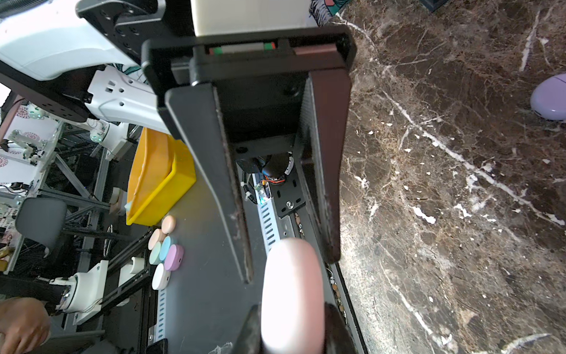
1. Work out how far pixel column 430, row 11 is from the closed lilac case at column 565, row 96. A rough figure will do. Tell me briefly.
The distance is about 25 centimeters.
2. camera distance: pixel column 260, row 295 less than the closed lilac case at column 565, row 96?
no
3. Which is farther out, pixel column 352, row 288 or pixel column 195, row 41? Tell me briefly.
Pixel column 352, row 288, by depth.
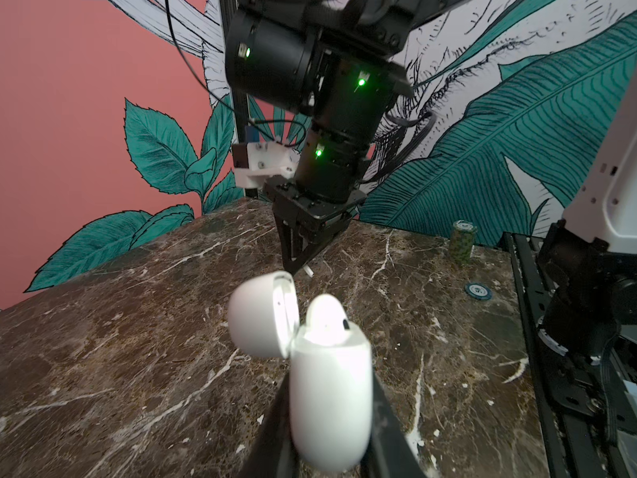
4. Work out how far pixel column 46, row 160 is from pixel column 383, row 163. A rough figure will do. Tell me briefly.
The distance is about 66 centimeters.
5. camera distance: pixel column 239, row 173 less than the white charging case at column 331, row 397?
no
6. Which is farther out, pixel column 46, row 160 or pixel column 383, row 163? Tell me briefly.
Pixel column 383, row 163, by depth.
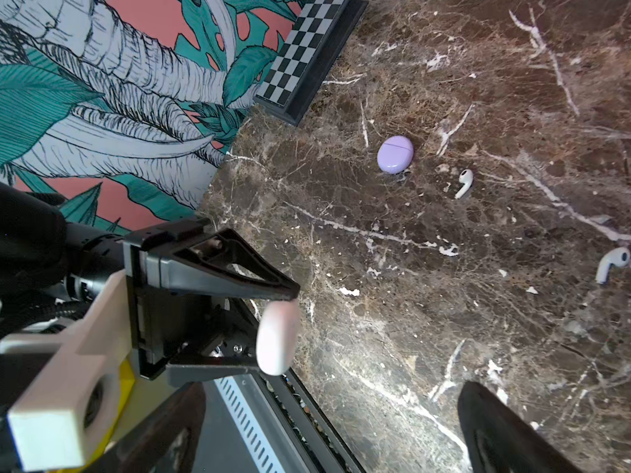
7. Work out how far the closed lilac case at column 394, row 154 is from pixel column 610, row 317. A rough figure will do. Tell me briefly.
The distance is about 26 centimeters.
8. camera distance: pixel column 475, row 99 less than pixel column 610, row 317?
no
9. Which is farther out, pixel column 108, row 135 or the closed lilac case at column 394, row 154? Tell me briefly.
Pixel column 108, row 135, by depth.
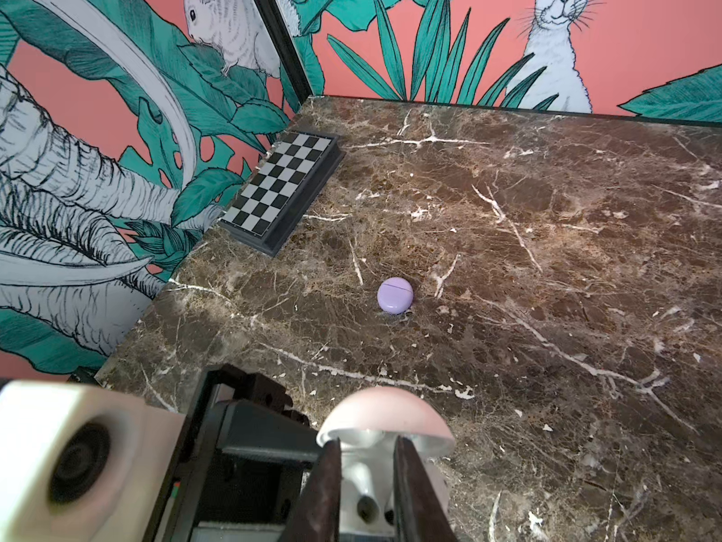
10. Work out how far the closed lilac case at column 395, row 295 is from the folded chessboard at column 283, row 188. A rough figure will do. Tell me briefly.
The distance is about 30 centimeters.
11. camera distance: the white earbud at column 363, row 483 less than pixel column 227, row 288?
yes
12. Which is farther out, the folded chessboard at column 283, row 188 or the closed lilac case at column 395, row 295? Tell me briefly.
The folded chessboard, by depth.
